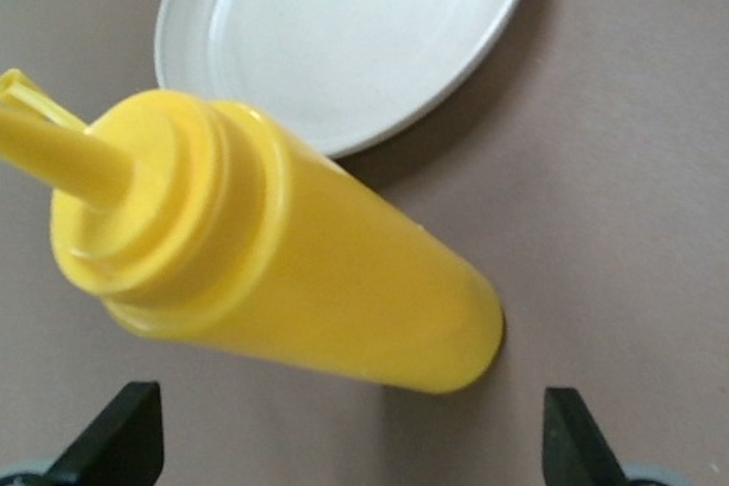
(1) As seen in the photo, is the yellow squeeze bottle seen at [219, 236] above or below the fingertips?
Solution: Above
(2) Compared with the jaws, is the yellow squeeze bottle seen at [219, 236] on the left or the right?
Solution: Left
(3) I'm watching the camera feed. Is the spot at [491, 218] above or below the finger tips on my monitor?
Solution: Above
